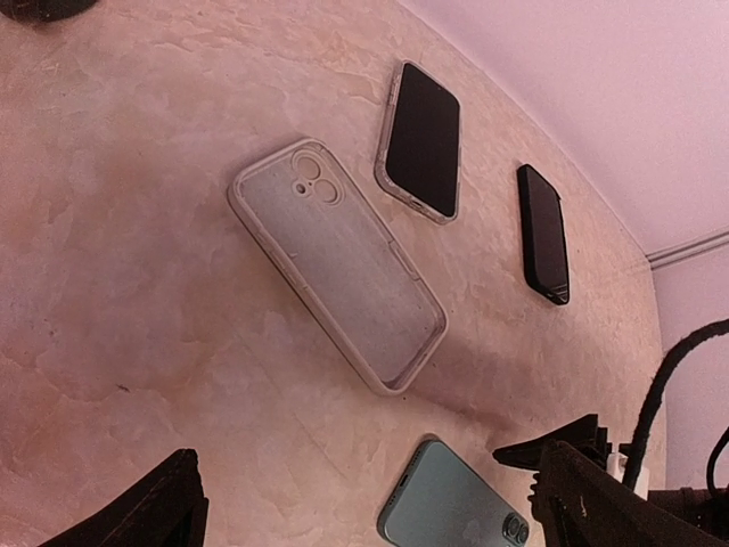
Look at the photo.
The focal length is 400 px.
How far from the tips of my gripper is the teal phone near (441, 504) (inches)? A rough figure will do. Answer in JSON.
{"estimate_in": 6}
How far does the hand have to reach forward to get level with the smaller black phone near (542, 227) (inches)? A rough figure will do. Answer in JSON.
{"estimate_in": 12}
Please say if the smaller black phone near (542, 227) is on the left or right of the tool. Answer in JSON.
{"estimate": "right"}
